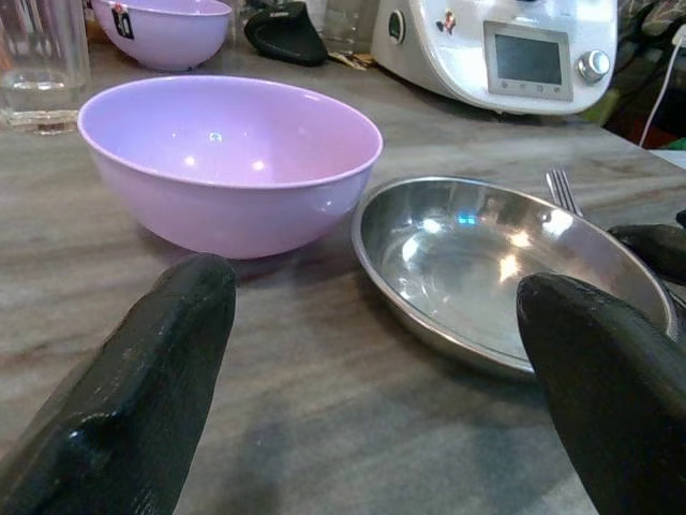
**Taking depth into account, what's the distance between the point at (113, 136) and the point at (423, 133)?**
Around 31.0 cm, point to point.

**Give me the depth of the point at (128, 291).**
19.8 cm from the camera.

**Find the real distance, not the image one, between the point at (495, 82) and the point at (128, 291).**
44.9 cm or so.

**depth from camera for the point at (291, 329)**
The depth is 19.5 cm.

